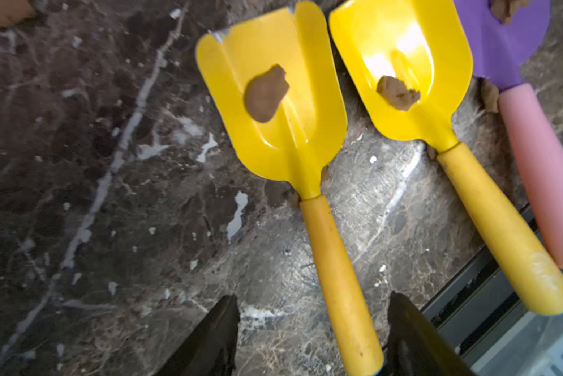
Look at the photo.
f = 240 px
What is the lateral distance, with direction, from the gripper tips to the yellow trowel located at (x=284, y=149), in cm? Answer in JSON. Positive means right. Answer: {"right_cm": -1.5}
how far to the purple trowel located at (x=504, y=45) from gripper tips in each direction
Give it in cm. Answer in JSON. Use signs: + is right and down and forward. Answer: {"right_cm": 12.0, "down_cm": -8.3, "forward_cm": 10.2}
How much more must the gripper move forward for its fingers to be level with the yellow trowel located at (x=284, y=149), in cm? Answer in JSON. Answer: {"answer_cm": 7.9}
